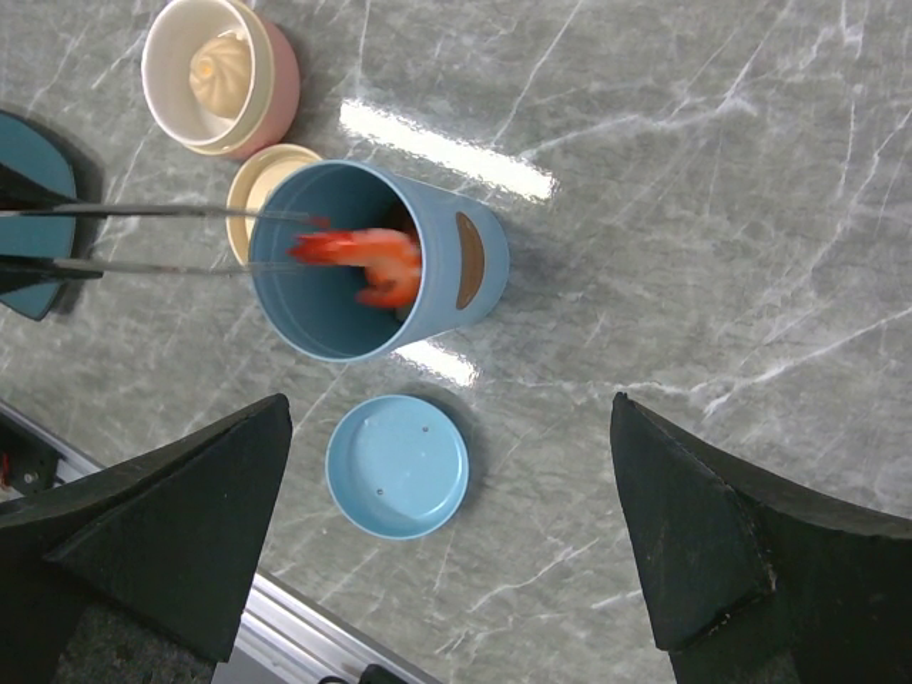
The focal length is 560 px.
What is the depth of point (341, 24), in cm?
43.4
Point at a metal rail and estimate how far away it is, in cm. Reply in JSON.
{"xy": [285, 627], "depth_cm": 53.4}
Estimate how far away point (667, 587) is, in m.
0.105
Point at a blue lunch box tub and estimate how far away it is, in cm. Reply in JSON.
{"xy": [325, 317], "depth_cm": 34.4}
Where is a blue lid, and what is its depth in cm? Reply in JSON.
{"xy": [396, 466], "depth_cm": 45.4}
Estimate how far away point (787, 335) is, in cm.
36.2
